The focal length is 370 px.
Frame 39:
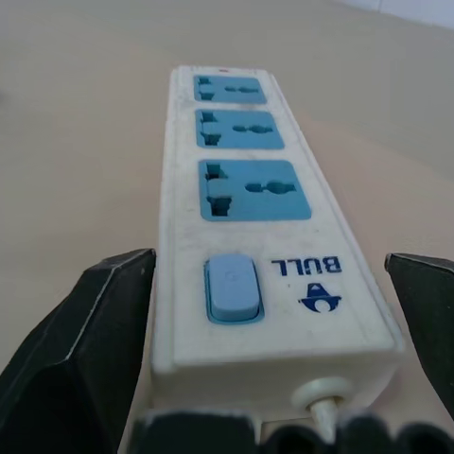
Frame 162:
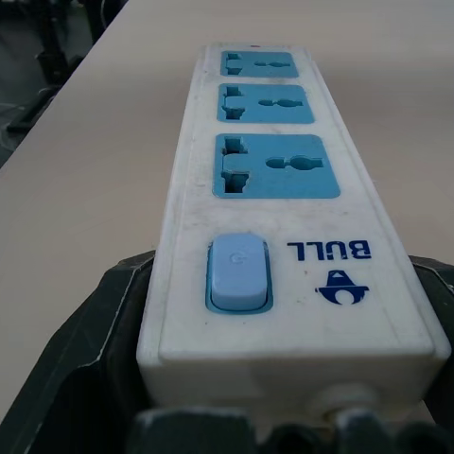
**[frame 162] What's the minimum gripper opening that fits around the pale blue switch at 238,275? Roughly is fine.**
Close to 1 centimeter.

